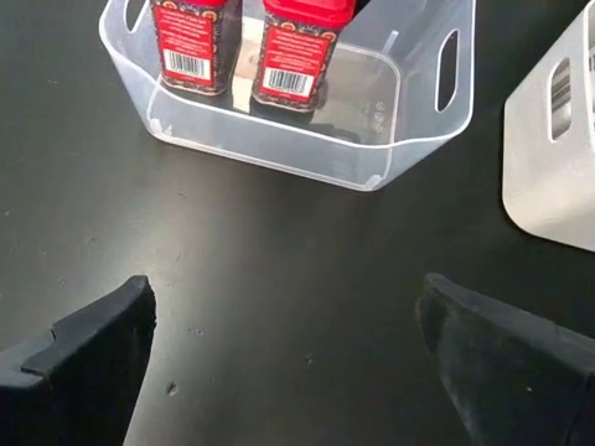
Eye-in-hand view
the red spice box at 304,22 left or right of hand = Right.
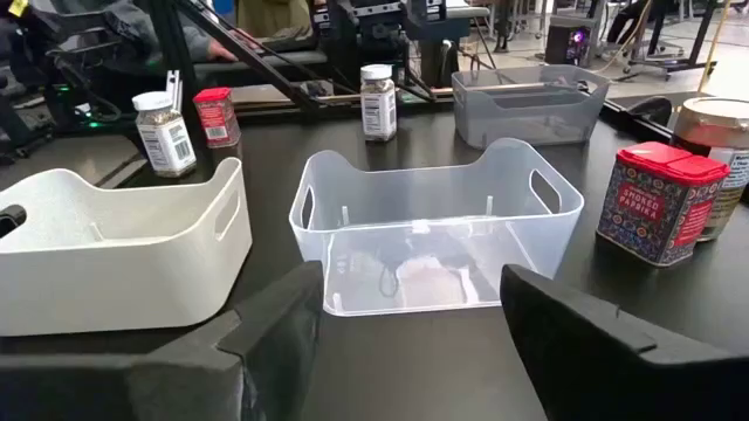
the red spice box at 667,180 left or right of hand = Right.
